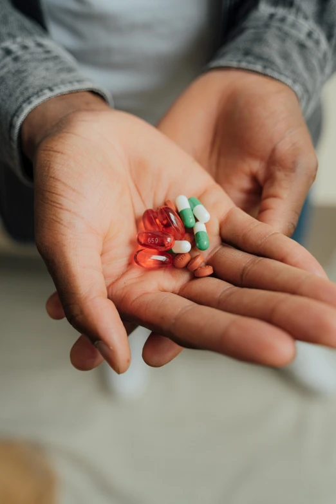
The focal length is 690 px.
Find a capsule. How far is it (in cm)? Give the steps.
Position in the image: (152, 259)
Opposite edges: (134, 257), (172, 261)
Size in the image = sqrt((172 - 134)^2 + (261 - 257)^2) = 38 px
Real size: about 1.8 cm
Distance from the camera = focal length * real size / size in the image = 690 * 1.8 / 38 = 32.7 cm
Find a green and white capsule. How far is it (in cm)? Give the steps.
Position in the image: (185, 211)
Opposite edges: (179, 196), (191, 226)
Size in the image = sqrt((191 - 179)^2 + (226 - 196)^2) = 32 px
Real size: about 1.6 cm
Distance from the camera = focal length * real size / size in the image = 690 * 1.6 / 32 = 34.5 cm
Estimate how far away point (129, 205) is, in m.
0.340
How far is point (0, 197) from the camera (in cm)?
42.4
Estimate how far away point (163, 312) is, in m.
0.279
